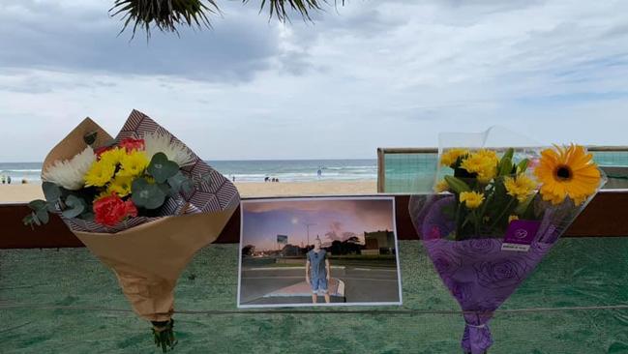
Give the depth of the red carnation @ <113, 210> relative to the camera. 58.6 in
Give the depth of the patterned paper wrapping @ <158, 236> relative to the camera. 60.1 in
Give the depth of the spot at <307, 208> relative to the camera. 74.2 in
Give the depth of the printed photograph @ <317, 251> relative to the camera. 73.5 in
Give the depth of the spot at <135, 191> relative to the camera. 60.1 in
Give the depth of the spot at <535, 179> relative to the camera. 62.7 in
